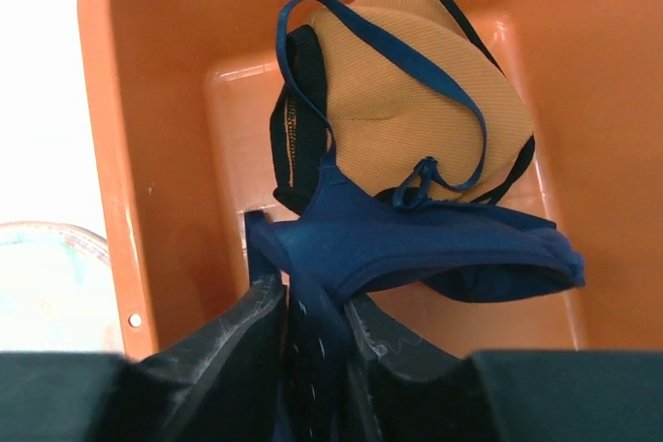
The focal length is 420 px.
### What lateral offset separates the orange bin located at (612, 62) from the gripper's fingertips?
Roughly 16.3 centimetres to the right for the orange bin located at (612, 62).

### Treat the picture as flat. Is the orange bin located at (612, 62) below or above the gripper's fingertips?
The orange bin located at (612, 62) appears above the gripper's fingertips in the picture.

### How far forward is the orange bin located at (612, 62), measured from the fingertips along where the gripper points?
Approx. 13.0 centimetres.

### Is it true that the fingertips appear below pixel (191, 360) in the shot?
No.

